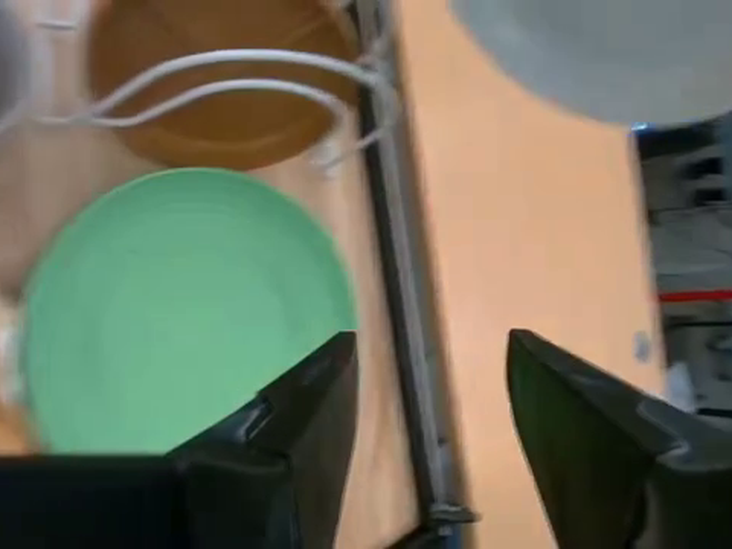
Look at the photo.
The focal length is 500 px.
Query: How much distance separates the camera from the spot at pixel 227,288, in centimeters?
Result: 41.5 cm.
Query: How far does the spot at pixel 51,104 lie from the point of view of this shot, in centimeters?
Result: 36.2 cm.
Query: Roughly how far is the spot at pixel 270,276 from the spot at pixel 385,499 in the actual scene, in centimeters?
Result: 27.7 cm.
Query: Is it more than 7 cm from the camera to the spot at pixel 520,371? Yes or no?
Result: Yes.
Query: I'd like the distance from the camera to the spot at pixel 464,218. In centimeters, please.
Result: 66.9 cm.
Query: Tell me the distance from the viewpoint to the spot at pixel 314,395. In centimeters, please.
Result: 7.3 cm.
